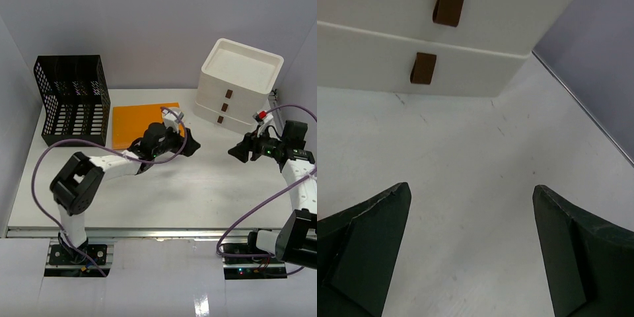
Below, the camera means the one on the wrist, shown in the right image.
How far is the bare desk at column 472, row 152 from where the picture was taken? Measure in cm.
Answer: Approximately 30.8 cm
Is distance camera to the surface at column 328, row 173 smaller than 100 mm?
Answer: No
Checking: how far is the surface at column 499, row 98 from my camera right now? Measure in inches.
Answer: Approximately 14.6 in
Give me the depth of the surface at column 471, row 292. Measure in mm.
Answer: Approximately 238 mm
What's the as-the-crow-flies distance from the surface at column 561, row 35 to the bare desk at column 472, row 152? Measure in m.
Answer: Approximately 0.326 m
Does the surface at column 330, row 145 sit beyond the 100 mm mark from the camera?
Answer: Yes
